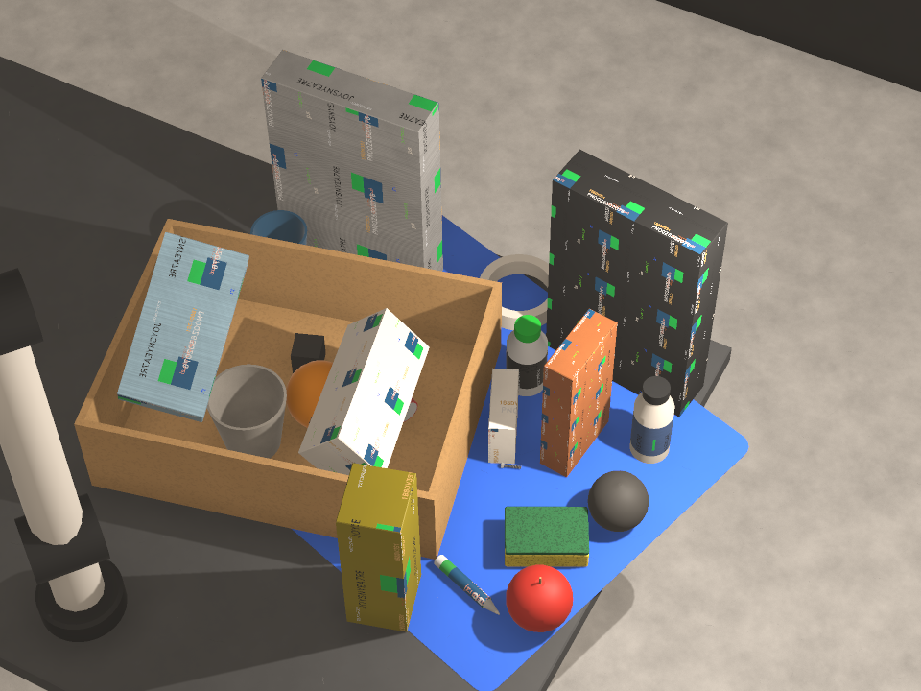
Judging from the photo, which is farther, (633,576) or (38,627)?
(633,576)

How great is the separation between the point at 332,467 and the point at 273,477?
6.6 centimetres

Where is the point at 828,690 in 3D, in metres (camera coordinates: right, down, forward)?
(0.519, 0.486, 2.760)

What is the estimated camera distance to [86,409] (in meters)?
2.113

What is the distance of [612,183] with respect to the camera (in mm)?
2073

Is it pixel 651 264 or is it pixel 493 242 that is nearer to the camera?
pixel 651 264

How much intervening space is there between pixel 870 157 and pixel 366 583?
65.96 inches

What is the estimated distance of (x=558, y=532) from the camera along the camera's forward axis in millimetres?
2117

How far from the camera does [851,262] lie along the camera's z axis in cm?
323.1

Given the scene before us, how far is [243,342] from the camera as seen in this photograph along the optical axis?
2.313m

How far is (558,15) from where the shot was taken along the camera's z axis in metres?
3.591

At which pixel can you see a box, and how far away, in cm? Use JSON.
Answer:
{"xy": [503, 416], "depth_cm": 216.4}

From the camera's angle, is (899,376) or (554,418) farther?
(899,376)

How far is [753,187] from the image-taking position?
333.3cm

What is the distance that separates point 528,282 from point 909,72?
1.345 meters

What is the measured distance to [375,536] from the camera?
1.937m

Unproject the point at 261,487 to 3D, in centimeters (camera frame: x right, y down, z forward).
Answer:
(-21.4, 15.2, 210.6)

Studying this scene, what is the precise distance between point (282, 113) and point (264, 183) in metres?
0.274
